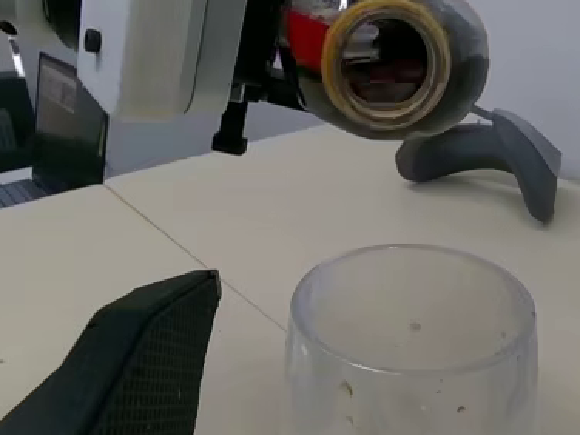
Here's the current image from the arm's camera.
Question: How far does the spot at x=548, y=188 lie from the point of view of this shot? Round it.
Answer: 54 cm.

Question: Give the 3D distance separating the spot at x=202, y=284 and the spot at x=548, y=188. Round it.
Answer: 51 cm.

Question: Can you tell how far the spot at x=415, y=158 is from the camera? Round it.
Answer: 61 cm.

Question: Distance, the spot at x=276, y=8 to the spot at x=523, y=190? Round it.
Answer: 44 cm.

